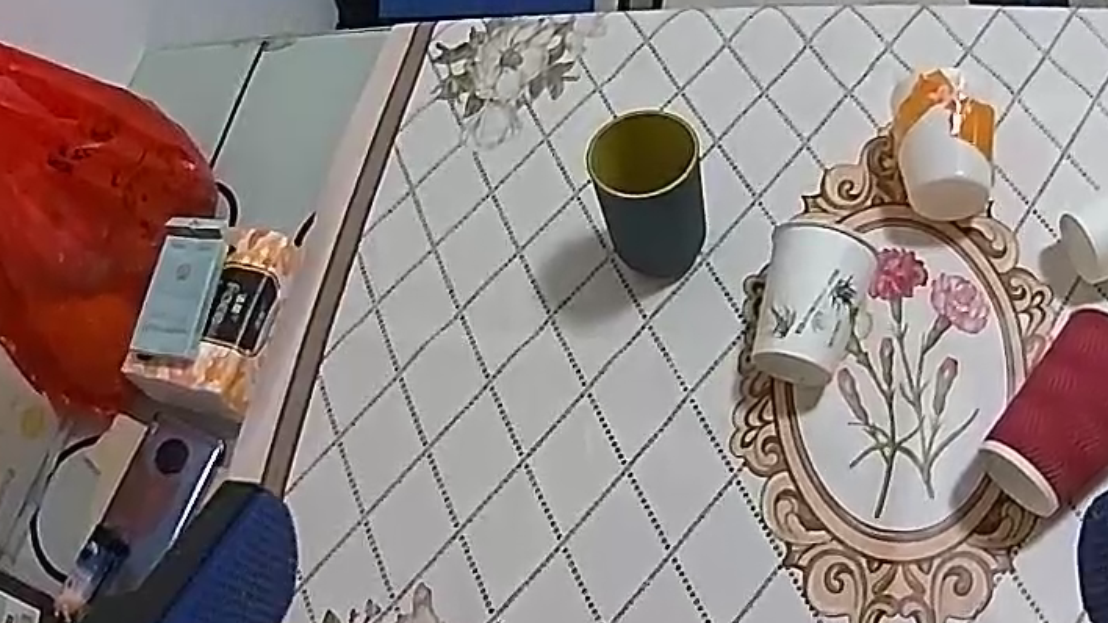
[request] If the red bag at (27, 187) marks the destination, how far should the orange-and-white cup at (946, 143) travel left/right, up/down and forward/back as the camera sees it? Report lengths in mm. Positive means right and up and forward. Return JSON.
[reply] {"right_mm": -651, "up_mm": -29, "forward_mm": -61}
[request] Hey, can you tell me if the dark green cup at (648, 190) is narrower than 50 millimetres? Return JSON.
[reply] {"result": false}
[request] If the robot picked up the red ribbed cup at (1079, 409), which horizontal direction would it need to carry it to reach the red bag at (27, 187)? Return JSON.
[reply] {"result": "left"}
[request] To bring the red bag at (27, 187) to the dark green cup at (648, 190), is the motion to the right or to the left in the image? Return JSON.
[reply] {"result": "right"}
